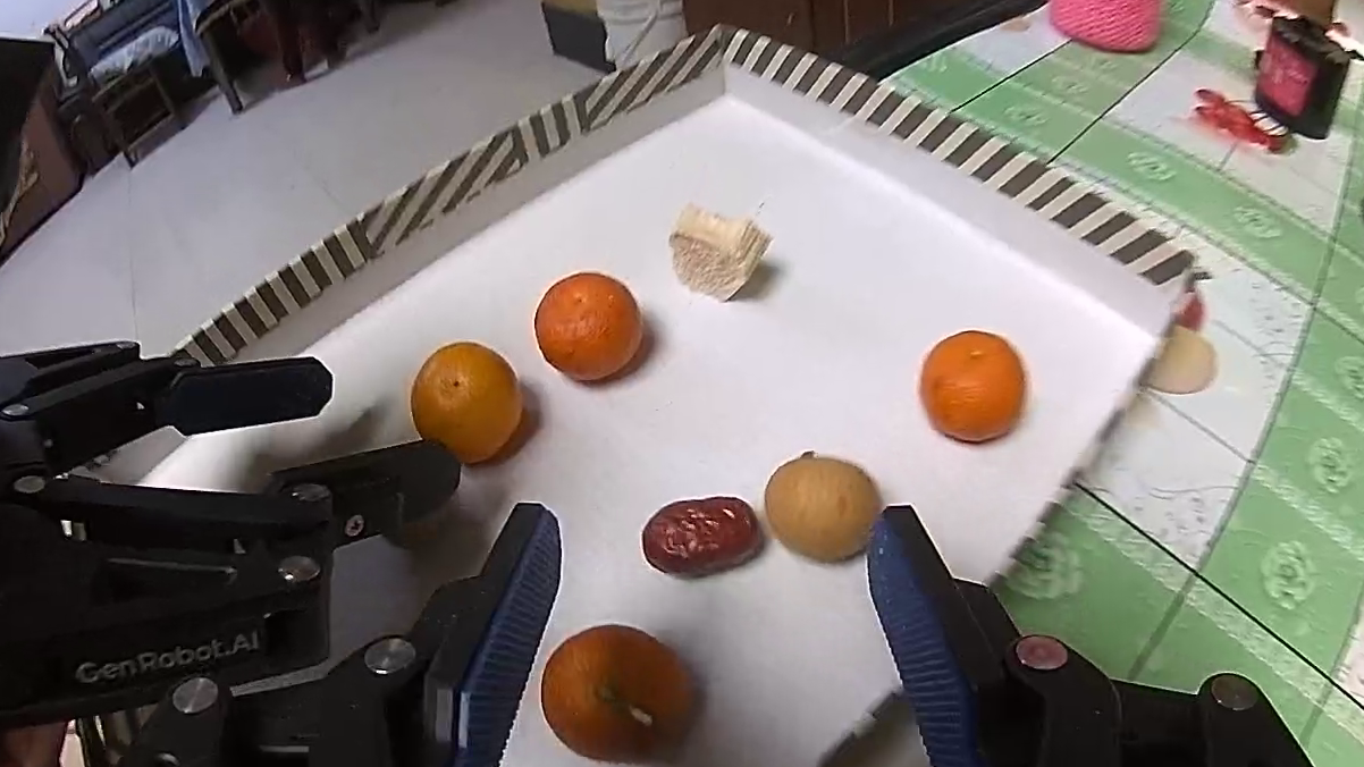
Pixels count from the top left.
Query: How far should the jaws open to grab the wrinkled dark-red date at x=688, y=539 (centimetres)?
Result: 1.8
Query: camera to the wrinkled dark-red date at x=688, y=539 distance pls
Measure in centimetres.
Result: 16.3
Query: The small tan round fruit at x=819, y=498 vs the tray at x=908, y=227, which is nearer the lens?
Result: small tan round fruit
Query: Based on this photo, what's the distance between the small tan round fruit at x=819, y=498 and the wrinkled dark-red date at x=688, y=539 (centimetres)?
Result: 3.3
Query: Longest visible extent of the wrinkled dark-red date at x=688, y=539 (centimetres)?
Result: 2.9
